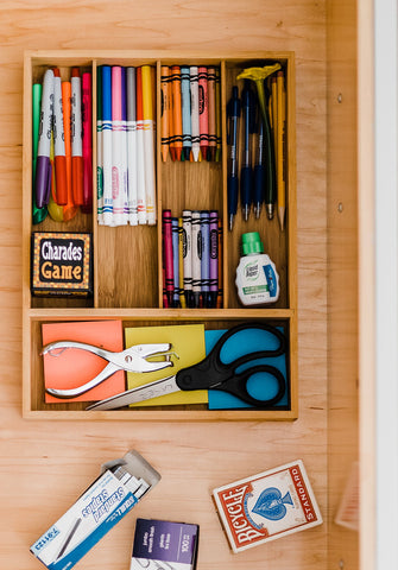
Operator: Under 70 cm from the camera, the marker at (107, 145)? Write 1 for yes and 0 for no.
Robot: 0
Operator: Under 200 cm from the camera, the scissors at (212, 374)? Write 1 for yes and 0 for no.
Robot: 1
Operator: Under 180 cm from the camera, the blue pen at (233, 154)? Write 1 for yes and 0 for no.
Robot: 1
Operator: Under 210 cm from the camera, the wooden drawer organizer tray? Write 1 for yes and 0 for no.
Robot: 1
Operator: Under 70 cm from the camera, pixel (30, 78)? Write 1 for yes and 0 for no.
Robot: 0
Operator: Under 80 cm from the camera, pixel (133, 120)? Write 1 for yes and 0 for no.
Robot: 0
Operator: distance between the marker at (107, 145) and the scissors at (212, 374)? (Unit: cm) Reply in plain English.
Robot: The actual distance between the marker at (107, 145) and the scissors at (212, 374) is close to 24 cm.
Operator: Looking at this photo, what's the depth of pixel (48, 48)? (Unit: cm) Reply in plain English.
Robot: Pixel (48, 48) appears at a camera distance of 104 cm.
